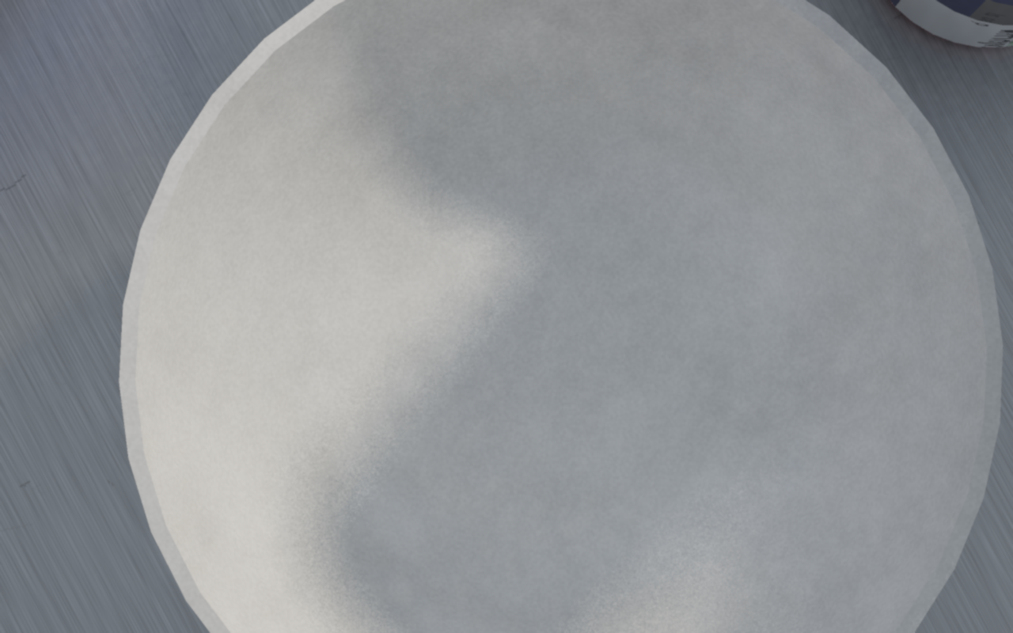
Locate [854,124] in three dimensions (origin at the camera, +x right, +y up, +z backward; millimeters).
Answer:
(66, 36, -610)

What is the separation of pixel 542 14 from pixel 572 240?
1.92 inches

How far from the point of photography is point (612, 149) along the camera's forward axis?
64.0 centimetres

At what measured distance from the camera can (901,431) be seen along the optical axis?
2.022 ft

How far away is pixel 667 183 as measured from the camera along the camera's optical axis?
640 millimetres

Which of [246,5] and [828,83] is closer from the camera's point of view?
[828,83]

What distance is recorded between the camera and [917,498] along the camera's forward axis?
1.992ft

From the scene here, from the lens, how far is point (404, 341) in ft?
2.10

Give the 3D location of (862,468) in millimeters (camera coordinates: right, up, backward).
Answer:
(69, -29, -622)

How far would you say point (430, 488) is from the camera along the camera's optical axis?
0.64 m

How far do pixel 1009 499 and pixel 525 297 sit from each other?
105mm

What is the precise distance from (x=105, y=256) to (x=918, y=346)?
16.3 cm

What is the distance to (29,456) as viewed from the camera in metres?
0.64

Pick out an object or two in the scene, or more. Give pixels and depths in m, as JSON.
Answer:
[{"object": "bowl", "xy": [561, 328], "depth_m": 0.640}]

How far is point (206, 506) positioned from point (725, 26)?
13.4cm

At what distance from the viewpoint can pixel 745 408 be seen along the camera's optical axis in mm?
639
